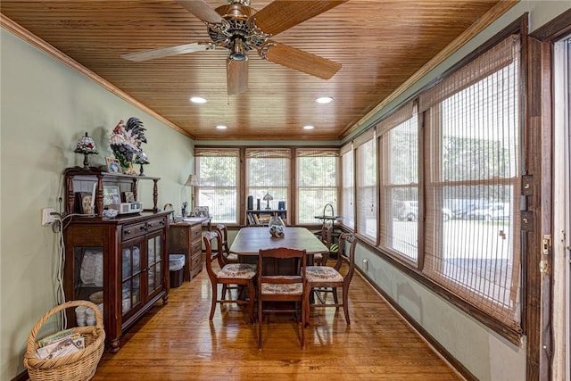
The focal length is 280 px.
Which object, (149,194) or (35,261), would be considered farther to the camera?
(149,194)

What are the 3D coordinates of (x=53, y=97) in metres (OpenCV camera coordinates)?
(-1.82, -0.73, 2.20)

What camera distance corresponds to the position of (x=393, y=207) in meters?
3.24

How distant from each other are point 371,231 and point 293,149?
8.26ft

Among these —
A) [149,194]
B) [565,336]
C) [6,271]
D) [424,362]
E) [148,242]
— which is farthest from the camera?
[149,194]

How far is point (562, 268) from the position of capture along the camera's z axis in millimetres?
1378

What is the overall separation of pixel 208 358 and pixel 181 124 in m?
3.59

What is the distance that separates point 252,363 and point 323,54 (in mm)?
2511

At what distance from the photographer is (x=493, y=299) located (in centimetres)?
171

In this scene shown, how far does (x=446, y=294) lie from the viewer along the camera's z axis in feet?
6.97

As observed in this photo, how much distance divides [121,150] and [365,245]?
10.9 ft

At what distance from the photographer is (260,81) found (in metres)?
2.83

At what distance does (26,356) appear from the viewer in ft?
5.75

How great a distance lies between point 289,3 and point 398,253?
2.66 m

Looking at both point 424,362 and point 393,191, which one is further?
point 393,191

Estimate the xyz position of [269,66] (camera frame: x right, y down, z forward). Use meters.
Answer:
(-0.14, -1.10, 2.49)

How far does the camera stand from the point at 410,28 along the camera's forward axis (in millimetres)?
1897

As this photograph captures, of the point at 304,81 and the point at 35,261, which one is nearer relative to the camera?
the point at 35,261

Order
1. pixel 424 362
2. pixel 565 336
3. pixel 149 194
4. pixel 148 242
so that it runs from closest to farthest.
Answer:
pixel 565 336 < pixel 424 362 < pixel 148 242 < pixel 149 194

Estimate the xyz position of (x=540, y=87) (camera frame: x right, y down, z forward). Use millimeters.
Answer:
(1285, -518, 1412)

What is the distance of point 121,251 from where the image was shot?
91.2 inches

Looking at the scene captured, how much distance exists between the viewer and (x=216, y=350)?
233 centimetres

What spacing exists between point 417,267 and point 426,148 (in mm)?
1091
